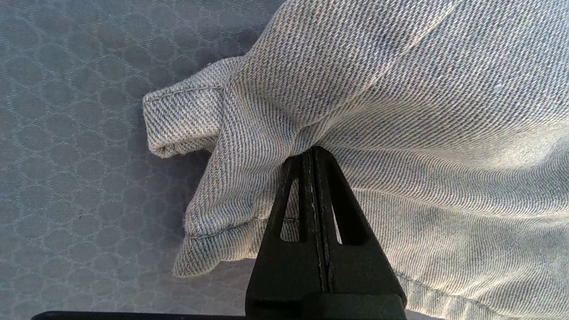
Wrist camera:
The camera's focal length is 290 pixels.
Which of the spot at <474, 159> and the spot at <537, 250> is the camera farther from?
the spot at <537, 250>
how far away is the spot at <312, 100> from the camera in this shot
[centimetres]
9.1cm
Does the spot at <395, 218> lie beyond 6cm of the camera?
yes
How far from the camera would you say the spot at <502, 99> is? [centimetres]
9.0cm
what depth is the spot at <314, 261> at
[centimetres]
7.8cm
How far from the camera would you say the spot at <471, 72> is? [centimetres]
8.7cm
